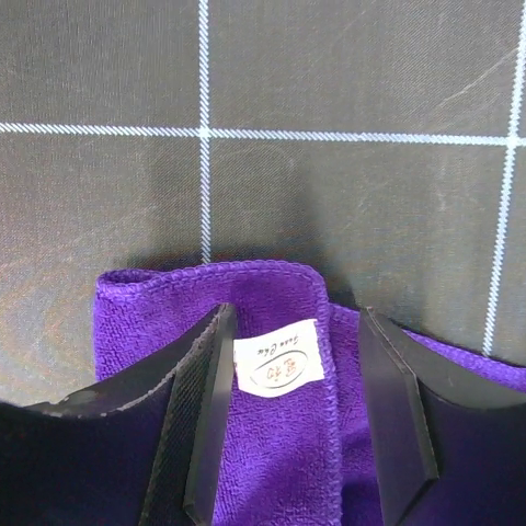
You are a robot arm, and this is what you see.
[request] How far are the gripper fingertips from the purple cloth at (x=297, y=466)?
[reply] It's 5.6 cm.
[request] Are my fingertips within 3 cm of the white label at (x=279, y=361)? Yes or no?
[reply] yes
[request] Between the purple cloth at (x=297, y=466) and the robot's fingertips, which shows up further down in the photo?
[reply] The purple cloth at (x=297, y=466) is further down in the photo.
